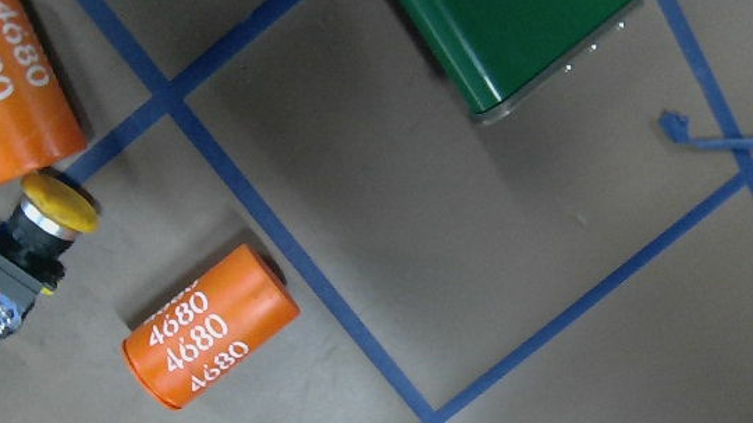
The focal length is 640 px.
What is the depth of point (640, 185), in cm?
37.4
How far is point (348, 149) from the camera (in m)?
0.338
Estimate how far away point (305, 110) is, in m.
0.328
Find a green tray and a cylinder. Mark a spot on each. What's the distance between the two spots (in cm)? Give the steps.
Green tray: at (500, 17), depth ≈ 26.0 cm
Cylinder: at (238, 305), depth ≈ 30.4 cm
Difference across the image ≈ 16.2 cm
Depth difference = 30.4 − 26.0 = 4.4 cm
Straight-line distance = √(difference across the image² + depth difference²) = √(16.2² + 4.4²) = 16.8 cm
